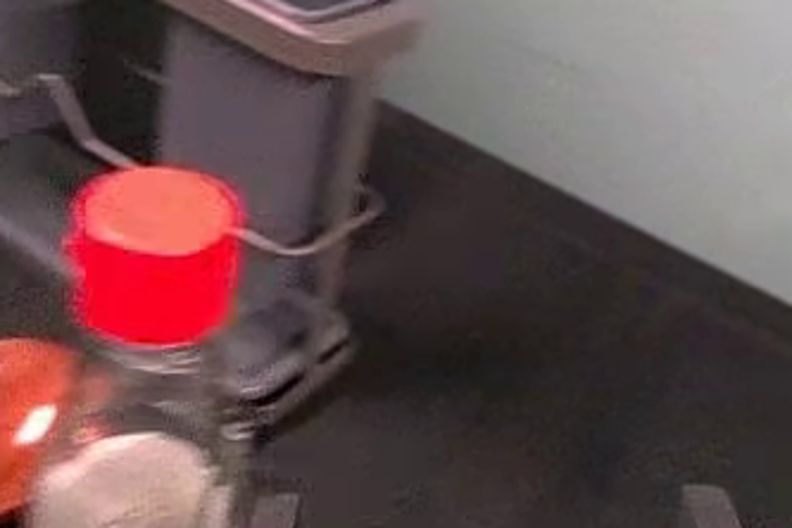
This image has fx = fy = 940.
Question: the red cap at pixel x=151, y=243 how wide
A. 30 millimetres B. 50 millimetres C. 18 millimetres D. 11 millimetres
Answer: A

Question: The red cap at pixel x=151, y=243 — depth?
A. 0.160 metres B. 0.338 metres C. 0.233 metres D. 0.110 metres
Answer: A

